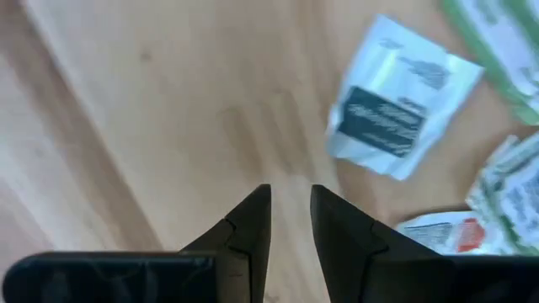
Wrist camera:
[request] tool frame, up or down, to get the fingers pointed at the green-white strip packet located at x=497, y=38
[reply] up
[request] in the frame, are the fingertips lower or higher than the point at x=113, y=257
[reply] higher
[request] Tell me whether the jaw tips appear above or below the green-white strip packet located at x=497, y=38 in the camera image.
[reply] below
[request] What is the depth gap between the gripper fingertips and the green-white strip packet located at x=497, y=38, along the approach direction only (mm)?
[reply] 21 mm
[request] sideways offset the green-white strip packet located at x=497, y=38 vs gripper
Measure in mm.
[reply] 80 mm to the right
